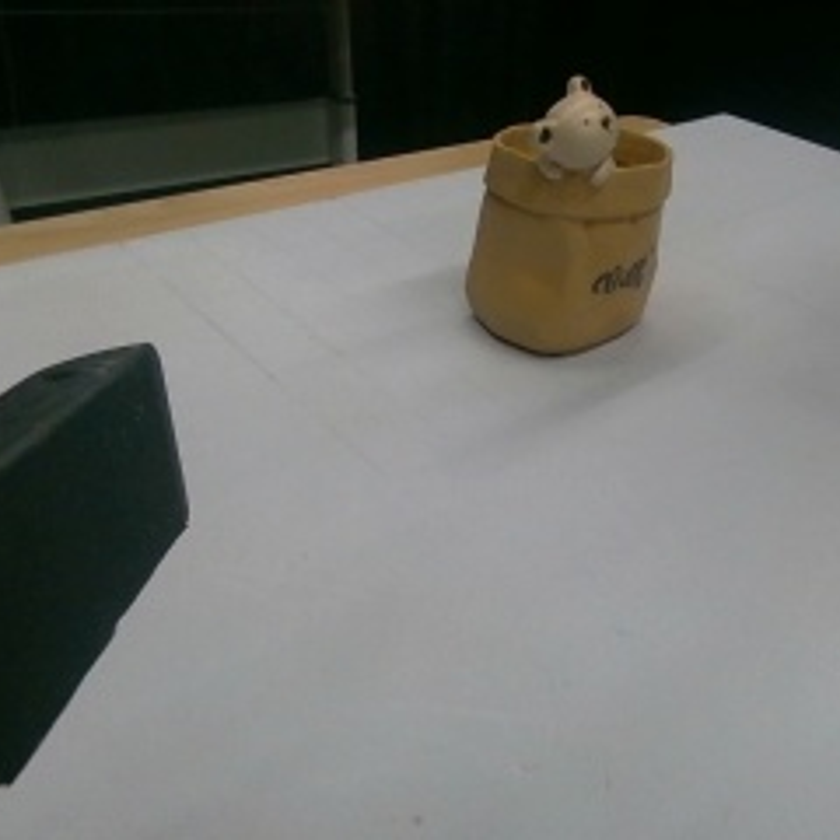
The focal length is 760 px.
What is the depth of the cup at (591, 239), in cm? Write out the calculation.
True size ≈ 7.4 cm
Edges: (480, 220), (656, 251)
Size in the image = sqrt((656 - 480)^2 + (251 - 220)^2) = 179 px
Distance from the camera = focal length * true size / size in the image = 760 * 7.4 / 179 = 31.4 cm
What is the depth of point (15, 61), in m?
1.382
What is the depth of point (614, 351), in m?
0.331
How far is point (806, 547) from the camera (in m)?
0.241
